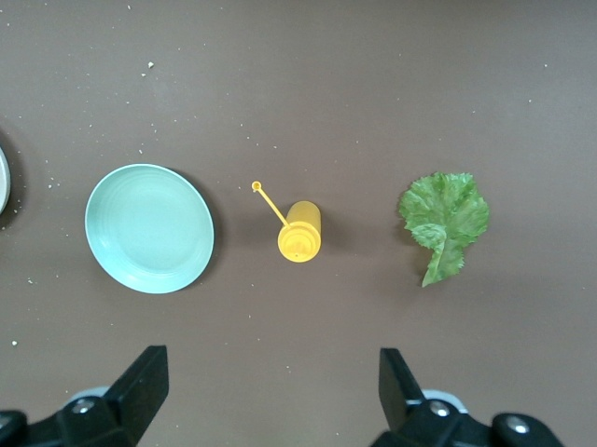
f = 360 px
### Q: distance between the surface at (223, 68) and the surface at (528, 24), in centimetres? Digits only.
40.3

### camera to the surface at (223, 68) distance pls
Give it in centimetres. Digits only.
49.8

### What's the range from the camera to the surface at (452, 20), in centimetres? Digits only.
46.4

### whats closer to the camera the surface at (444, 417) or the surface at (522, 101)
surface at (444, 417)

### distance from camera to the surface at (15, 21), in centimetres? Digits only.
50.6

